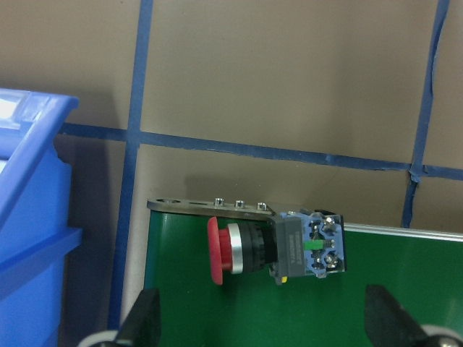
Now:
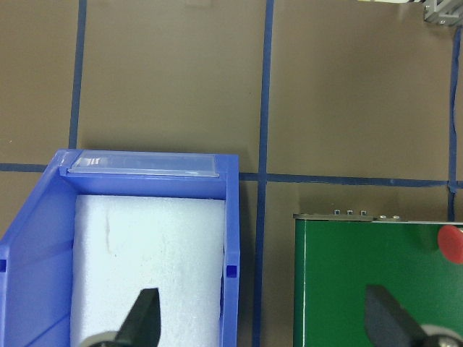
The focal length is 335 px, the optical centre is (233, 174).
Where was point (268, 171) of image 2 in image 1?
[142, 129]
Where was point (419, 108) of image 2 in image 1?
[382, 51]
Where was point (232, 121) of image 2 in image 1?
[91, 45]
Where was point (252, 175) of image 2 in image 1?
[119, 132]
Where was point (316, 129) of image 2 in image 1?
[221, 69]
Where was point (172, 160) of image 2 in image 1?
out of view
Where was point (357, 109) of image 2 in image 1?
[288, 43]
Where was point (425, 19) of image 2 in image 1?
out of view
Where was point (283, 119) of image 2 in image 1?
[171, 49]
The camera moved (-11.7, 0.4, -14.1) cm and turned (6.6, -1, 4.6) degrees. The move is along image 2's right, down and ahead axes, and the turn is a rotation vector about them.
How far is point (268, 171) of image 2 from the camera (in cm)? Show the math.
In image 1: (142, 129)
Lens distortion: small
Corrected for the turn = (142, 129) rotated by (-6.6, 1, -4.6) degrees = (147, 175)
Disparity in x = 147 - 268 = -121 px
Pixels from centre = 147 - 233 = -86 px
Depth = (focal length * move right - pixels from centre * move ahead) / disparity = (335 * (-11.7) - (-86) * (-14.1)) / (-121) = (-3919.5 - 1212.6) / (-121) = -5132.1 / (-121) = 42.4 cm
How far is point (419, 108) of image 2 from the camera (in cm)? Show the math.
In image 1: (382, 51)
Lens distortion: small
Corrected for the turn = (382, 51) rotated by (-6.6, 1, -4.6) degrees = (375, 81)
Disparity in x = 375 - 419 = -44 px
Pixels from centre = 375 - 233 = 142 px
Depth = (focal length * move right - pixels from centre * move ahead) / disparity = (335 * (-11.7) - 142 * (-14.1)) / (-44) = (-3919.5 - (-2002.2)) / (-44) = -1917.3 / (-44) = 43.6 cm
